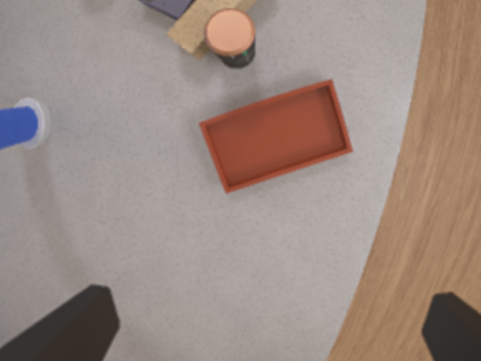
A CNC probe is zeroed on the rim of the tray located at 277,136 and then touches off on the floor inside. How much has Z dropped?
approximately 2cm

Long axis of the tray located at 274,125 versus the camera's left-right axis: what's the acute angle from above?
approximately 20 deg

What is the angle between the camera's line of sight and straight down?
approximately 15 deg

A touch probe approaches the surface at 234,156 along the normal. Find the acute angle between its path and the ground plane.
approximately 90 deg

